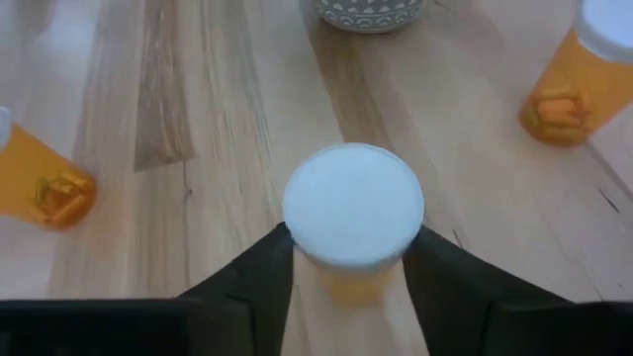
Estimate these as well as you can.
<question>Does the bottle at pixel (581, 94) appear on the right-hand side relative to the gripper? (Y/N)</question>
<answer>Y</answer>
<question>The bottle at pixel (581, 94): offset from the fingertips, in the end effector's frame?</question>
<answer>right: 11.6 centimeters, up: 4.1 centimeters and forward: 6.2 centimeters</answer>
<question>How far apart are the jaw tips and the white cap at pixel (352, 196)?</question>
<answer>1.7 centimeters</answer>
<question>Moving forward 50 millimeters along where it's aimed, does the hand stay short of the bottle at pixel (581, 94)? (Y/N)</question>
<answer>Y</answer>
